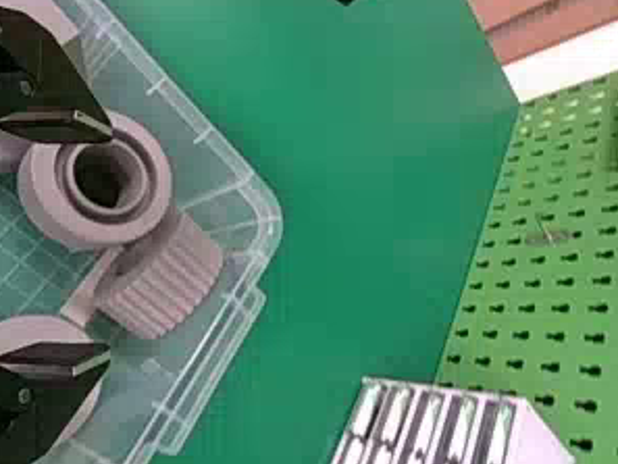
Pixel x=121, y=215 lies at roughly 327 mm from the camera.
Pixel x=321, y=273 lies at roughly 605 mm from the camera.
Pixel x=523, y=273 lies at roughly 766 mm from the camera.
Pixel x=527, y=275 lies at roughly 760 mm from the camera.
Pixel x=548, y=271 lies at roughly 740 mm from the camera.
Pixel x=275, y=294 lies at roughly 550 mm from the camera.
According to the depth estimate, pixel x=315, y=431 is 557 mm from the camera.
